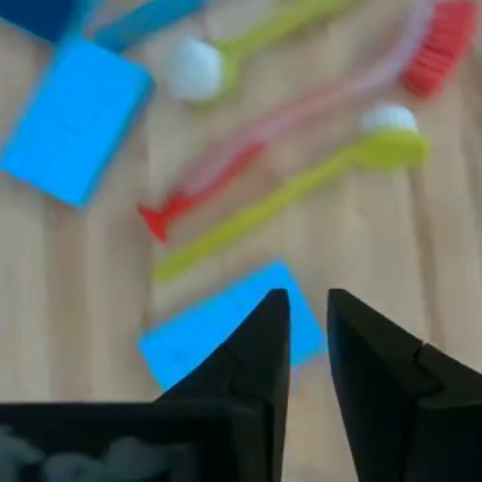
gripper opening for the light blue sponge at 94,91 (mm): 63
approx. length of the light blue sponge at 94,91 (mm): 103
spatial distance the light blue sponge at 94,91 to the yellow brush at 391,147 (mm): 198
